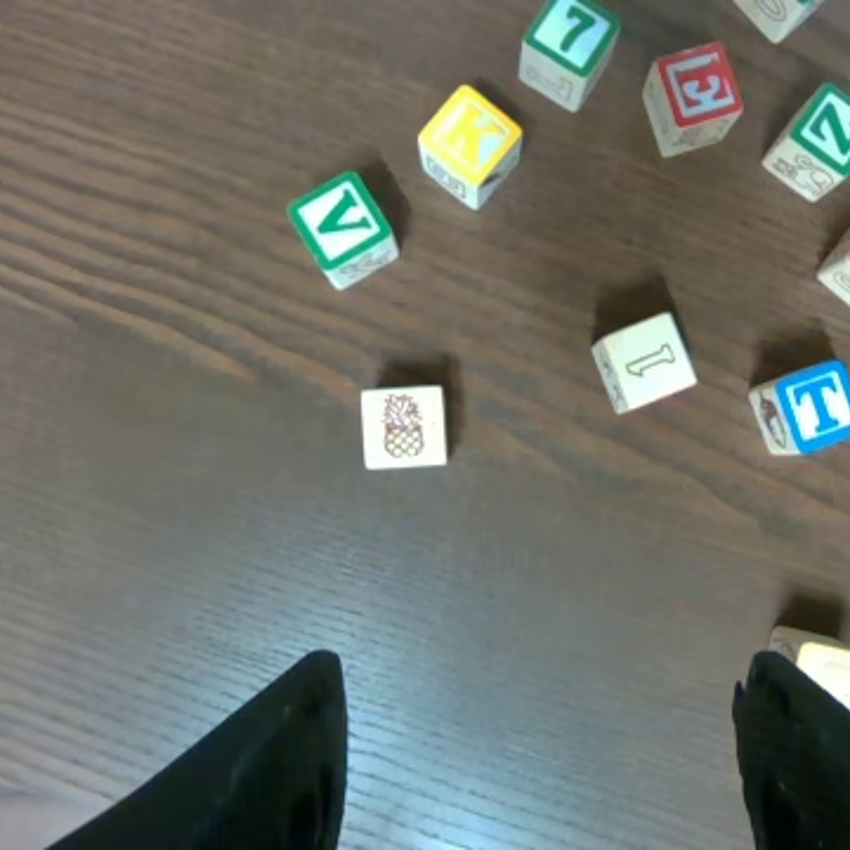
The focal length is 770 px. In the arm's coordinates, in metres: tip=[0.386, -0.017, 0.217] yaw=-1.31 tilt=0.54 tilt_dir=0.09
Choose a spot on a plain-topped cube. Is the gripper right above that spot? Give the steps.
Plain-topped cube: at (643, 364)
Spot straight below the gripper: (476, 546)
Offset right in the picture ~ 0.062 m
Offset up in the picture ~ 0.073 m
Picture right, in the arm's axes = (cos(yaw), sin(yaw)) = (cos(-1.31), sin(-1.31)) = (0.258, -0.966)
Picture up, in the arm's axes = (-sin(yaw), cos(yaw)) = (0.966, 0.258)
Move = offset right * picture right + offset up * picture up = 0.062 * (0.258, -0.966) + 0.073 * (0.966, 0.258) = (0.087, -0.041) m
New position = tip + move = (0.386, -0.017) + (0.087, -0.041) = (0.473, -0.058) m
Length of the move = sqrt(0.087**2 + (-0.041)**2) = 0.096 m
Lined up (within 0.02 m)? 0.096 >= 0.02, so no
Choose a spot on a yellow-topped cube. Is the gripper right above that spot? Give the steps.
Yellow-topped cube: at (471, 138)
Spot straight below the gripper: (476, 546)
Offset right in the picture ~ -0.006 m
Offset up in the picture ~ 0.160 m
Picture right, in the arm's axes = (cos(yaw), sin(yaw)) = (cos(-1.31), sin(-1.31)) = (0.258, -0.966)
Picture up, in the arm's axes = (-sin(yaw), cos(yaw)) = (0.966, 0.258)
Move = offset right * picture right + offset up * picture up = -0.006 * (0.258, -0.966) + 0.160 * (0.966, 0.258) = (0.153, 0.047) m
New position = tip + move = (0.386, -0.017) + (0.153, 0.047) = (0.539, 0.030) m
Length of the move = sqrt(0.153**2 + 0.047**2) = 0.160 m
Lined up (within 0.02 m)? 0.160 >= 0.02, so no
